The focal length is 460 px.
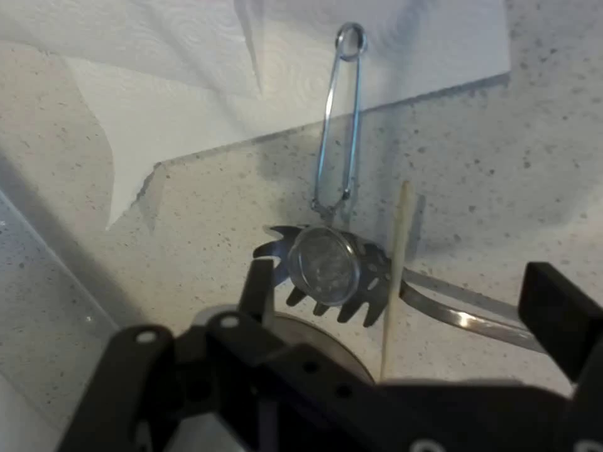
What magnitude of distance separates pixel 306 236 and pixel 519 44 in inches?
6.23

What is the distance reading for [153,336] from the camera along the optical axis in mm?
107

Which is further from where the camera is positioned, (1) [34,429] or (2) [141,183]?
(1) [34,429]

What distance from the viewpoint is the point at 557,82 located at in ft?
0.65

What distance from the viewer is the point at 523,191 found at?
0.748ft

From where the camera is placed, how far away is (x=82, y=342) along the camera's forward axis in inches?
18.50

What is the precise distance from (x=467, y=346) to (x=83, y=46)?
311 millimetres

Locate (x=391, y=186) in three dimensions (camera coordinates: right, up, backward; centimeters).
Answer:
(5.1, 2.3, -26.0)

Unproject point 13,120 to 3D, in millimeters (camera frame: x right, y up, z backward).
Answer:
(-237, 87, -384)

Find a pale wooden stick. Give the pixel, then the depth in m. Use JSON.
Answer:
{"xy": [397, 270], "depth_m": 0.279}

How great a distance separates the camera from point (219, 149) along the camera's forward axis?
0.993 feet

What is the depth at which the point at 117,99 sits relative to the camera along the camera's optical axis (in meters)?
0.32

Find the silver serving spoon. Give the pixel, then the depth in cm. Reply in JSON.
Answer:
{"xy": [369, 263], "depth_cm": 28.7}

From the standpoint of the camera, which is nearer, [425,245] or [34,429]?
[425,245]

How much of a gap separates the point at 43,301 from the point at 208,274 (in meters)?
0.19

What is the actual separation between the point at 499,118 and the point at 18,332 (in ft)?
1.45

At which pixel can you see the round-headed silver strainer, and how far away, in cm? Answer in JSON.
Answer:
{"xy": [325, 267], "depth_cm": 29.6}

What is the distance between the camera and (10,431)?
16.32 inches

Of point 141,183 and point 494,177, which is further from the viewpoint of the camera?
point 141,183

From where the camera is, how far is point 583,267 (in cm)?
23.6
